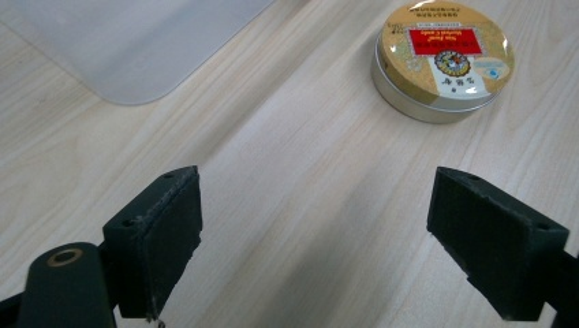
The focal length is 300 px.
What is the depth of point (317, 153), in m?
0.154
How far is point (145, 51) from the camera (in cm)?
17.6
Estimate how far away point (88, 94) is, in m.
0.164
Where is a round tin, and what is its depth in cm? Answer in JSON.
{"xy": [443, 63], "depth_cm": 15.0}
